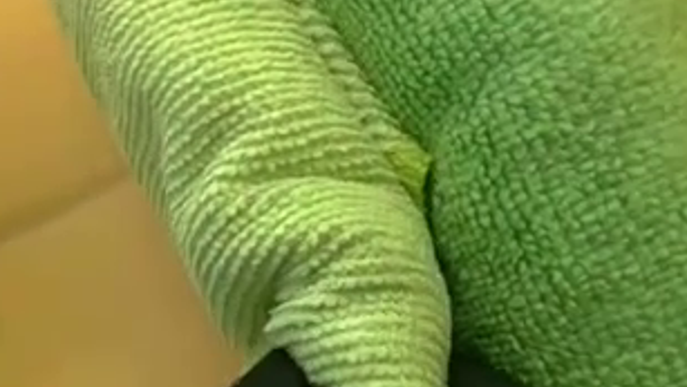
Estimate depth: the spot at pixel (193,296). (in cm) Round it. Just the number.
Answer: 14
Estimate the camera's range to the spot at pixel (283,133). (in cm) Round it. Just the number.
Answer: 10
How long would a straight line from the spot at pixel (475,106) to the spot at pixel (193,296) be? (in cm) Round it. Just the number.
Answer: 7
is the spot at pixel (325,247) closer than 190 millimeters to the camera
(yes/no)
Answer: yes
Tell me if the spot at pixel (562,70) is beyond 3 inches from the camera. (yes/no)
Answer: yes
